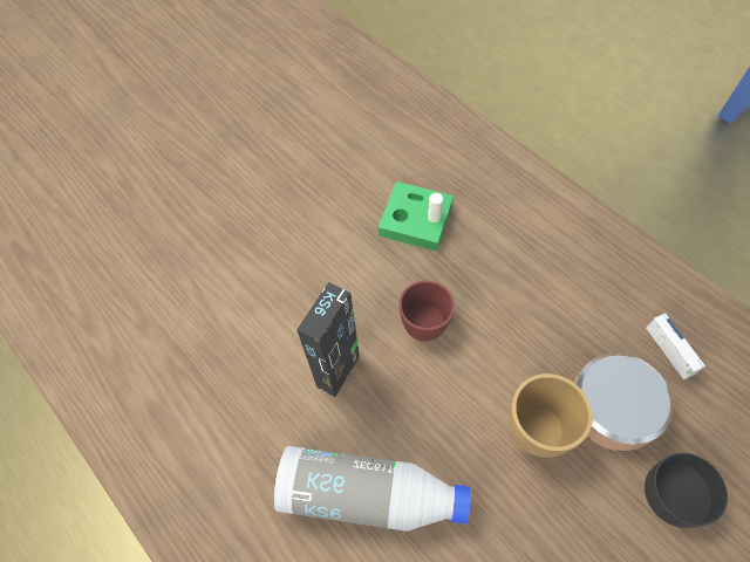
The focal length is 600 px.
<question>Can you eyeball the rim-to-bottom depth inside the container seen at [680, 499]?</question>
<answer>2.5 centimetres</answer>
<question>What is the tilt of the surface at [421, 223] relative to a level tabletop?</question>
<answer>1°</answer>
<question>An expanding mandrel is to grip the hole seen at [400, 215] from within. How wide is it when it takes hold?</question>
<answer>1.8 centimetres</answer>
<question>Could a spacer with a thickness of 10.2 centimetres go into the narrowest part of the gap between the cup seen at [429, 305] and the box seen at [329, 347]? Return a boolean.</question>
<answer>false</answer>
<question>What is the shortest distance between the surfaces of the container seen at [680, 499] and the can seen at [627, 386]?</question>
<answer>1.7 centimetres</answer>
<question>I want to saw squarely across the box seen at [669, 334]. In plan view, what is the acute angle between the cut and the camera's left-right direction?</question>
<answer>21°</answer>
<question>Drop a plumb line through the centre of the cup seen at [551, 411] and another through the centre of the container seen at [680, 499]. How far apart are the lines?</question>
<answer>12.9 centimetres</answer>
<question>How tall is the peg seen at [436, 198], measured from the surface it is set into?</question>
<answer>3.4 centimetres</answer>
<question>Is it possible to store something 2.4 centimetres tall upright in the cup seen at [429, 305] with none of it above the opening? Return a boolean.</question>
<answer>true</answer>
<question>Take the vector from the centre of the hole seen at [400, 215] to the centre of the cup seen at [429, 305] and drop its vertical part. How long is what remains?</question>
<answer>12.4 centimetres</answer>
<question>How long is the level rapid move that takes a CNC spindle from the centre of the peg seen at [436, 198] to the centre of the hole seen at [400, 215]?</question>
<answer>3.7 centimetres</answer>
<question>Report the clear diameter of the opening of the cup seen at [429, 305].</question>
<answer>4.9 centimetres</answer>
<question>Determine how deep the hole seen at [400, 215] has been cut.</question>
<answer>1.5 centimetres</answer>
